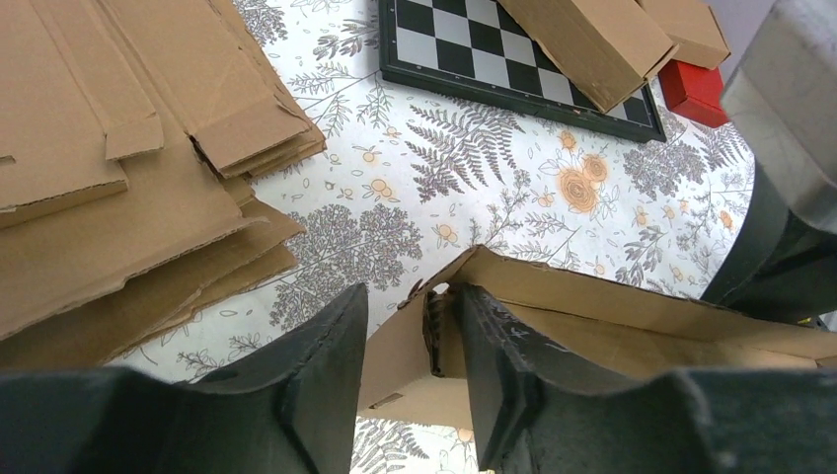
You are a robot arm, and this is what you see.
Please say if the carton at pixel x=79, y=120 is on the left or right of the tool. Left
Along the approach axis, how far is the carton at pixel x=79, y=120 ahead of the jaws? 11.4 cm
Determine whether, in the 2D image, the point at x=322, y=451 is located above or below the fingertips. Below
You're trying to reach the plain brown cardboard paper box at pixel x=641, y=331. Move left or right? Right
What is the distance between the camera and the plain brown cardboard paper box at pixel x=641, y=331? 17.6 cm
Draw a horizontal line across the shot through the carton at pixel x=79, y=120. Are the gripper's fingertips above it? No
